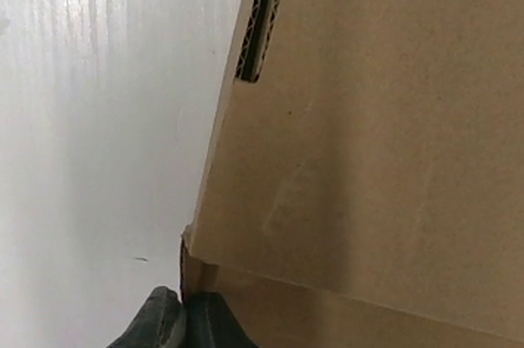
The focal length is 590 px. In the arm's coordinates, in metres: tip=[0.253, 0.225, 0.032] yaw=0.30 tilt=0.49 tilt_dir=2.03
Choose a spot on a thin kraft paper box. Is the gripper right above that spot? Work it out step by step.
Thin kraft paper box: at (434, 208)
Going straight down, the gripper lands at: (196, 263)
Offset right in the image ~ 0.055 m
Offset up in the image ~ 0.028 m
Image right, in the arm's axes = (cos(yaw), sin(yaw)) = (cos(0.30), sin(0.30)) = (0.955, 0.296)
Image up, in the arm's axes = (-sin(yaw), cos(yaw)) = (-0.296, 0.955)
Move = offset right * image right + offset up * image up = 0.055 * (0.955, 0.296) + 0.028 * (-0.296, 0.955) = (0.044, 0.043) m
Goal = tip + move = (0.253, 0.225) + (0.044, 0.043) = (0.297, 0.268) m
Length of the move = sqrt(0.044**2 + 0.043**2) = 0.062 m
Lined up (within 0.02 m)? 0.062 >= 0.02, so no
